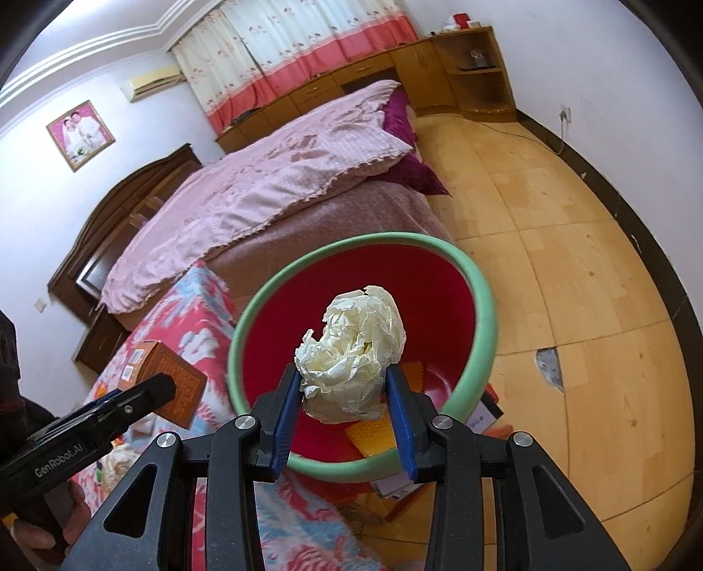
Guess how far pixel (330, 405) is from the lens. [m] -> Approximately 0.112m
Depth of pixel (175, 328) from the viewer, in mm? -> Approximately 339mm
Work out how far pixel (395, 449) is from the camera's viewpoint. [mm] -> Approximately 146mm
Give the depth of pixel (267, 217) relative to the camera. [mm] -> Approximately 656mm
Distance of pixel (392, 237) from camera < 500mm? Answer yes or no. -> Yes
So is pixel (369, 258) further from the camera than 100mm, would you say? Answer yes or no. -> Yes
